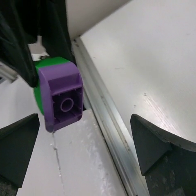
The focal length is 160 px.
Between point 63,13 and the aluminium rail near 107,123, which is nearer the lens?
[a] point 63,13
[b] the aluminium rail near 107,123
a
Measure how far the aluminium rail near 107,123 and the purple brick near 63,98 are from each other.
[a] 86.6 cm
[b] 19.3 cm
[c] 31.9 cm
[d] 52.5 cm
c
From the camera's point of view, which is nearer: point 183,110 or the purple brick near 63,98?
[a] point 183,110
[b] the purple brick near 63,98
b
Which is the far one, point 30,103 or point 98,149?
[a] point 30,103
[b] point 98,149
a
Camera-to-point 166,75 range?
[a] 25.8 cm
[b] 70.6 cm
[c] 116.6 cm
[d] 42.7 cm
d
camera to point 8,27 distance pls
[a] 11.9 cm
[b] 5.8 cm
a
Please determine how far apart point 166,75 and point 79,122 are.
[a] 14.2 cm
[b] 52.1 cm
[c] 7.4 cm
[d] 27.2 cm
d
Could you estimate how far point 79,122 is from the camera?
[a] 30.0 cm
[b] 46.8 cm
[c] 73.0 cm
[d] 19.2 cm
b
